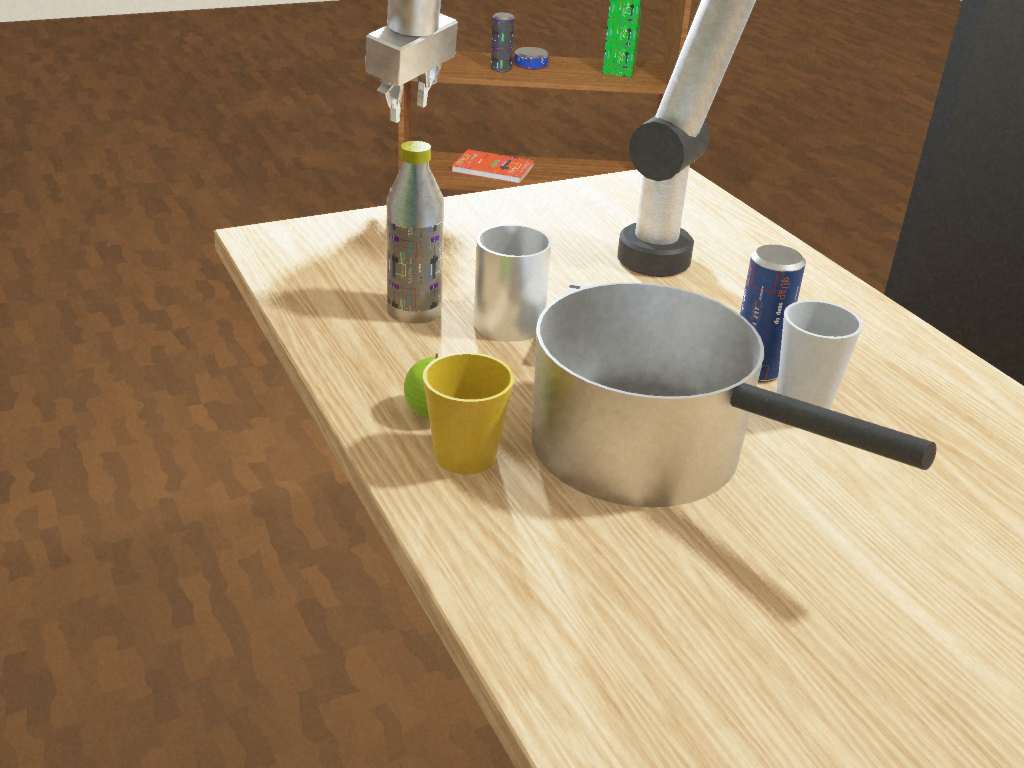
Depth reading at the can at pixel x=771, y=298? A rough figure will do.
~1091 mm
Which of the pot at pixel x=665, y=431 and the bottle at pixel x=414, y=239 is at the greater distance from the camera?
the bottle
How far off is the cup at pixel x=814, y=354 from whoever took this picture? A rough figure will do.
~1034 mm
